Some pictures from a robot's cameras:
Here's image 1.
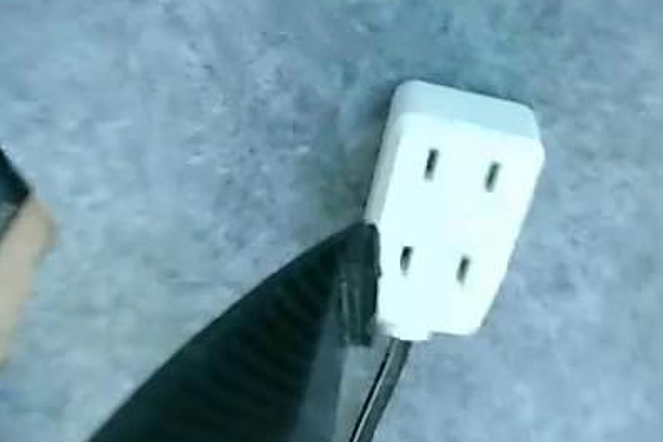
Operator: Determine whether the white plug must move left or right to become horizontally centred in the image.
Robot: left
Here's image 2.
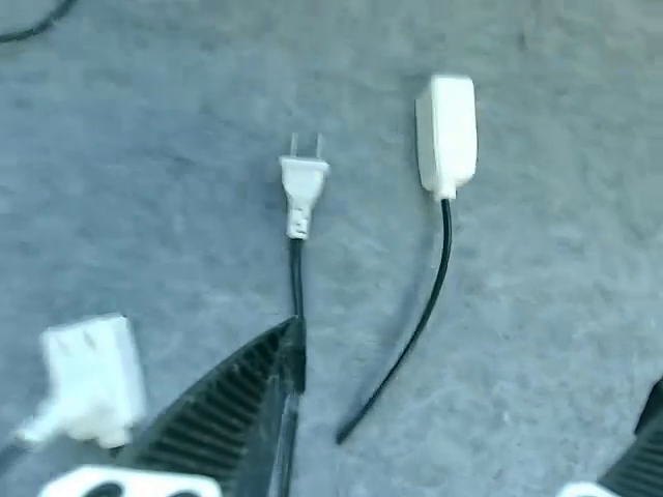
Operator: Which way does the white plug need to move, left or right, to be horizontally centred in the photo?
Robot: left
